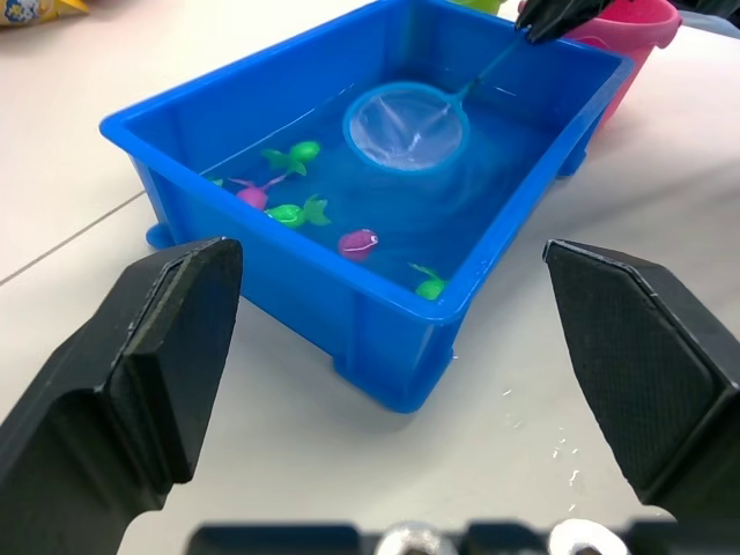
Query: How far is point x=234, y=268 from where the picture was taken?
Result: Around 9.2 cm.
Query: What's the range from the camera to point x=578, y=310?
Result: Around 8.6 cm.
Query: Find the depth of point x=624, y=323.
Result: Around 7.2 cm.
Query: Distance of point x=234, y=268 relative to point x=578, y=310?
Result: Around 6.8 cm.
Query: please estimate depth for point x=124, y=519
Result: Around 6.2 cm.
